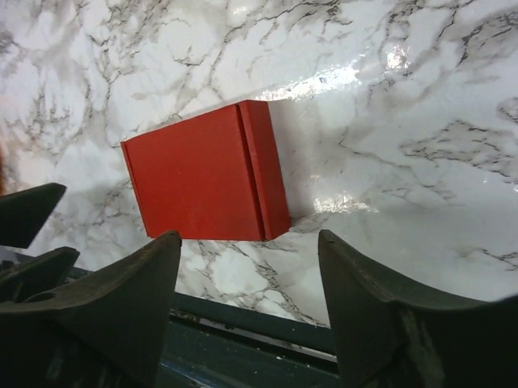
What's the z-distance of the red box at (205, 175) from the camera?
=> It's roughly 201mm from the lens.
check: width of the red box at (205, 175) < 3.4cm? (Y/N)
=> N
